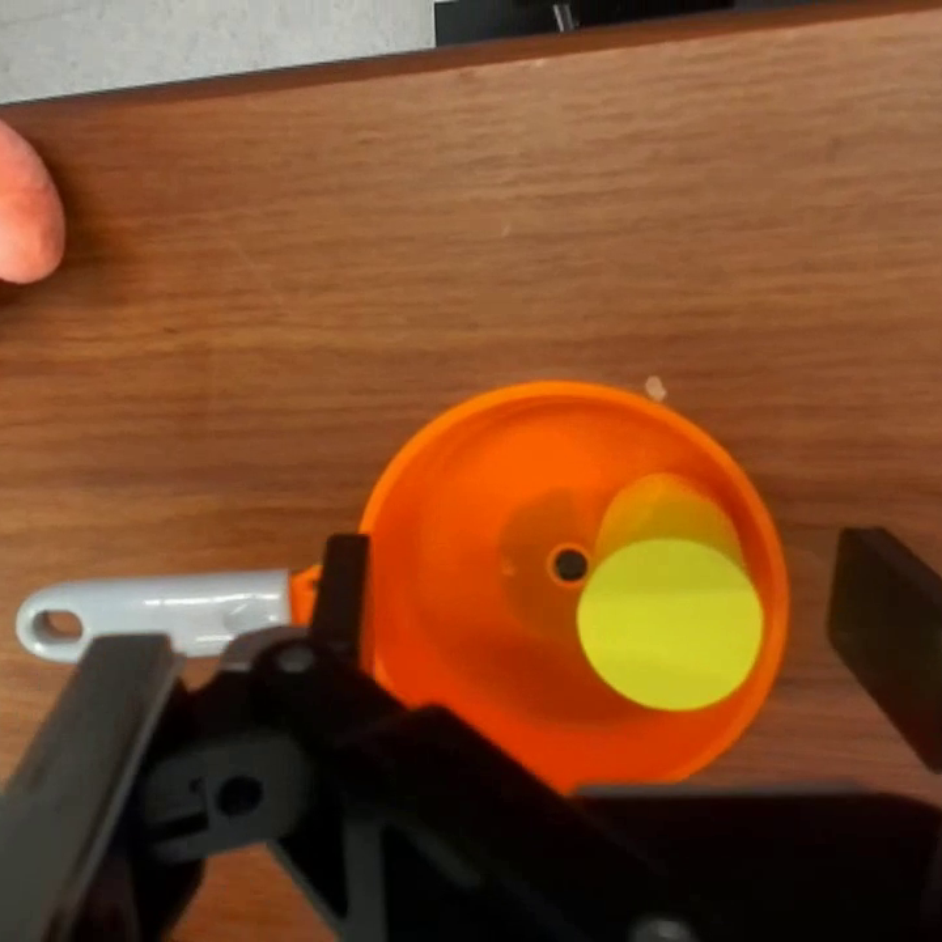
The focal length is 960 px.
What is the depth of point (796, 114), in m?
0.204
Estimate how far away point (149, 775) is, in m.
0.101
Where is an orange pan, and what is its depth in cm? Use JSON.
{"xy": [465, 564], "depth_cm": 22.6}
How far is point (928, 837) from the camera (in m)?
0.089
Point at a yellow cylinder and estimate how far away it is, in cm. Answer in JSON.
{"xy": [670, 624], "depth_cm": 16.1}
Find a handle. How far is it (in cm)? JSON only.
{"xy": [189, 612], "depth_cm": 22.3}
